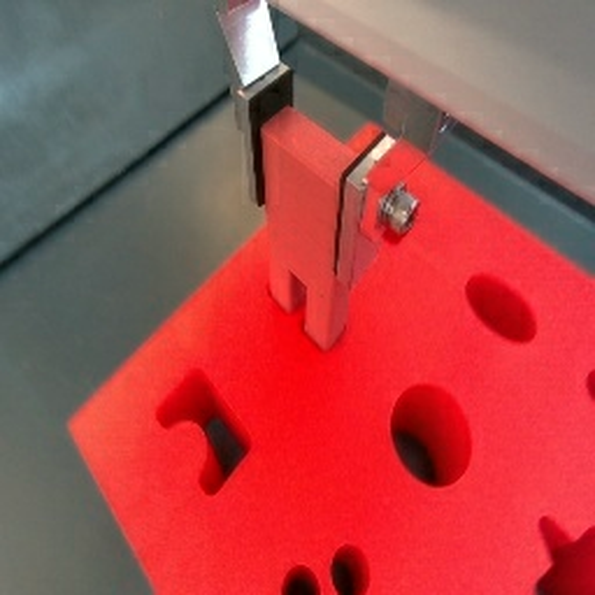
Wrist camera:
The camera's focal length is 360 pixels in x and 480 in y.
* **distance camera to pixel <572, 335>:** 0.180 metres.
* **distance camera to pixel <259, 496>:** 0.150 metres.
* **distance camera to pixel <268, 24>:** 0.125 metres.
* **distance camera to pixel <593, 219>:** 0.274 metres.
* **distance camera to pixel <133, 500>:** 0.150 metres.
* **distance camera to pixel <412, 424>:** 0.192 metres.
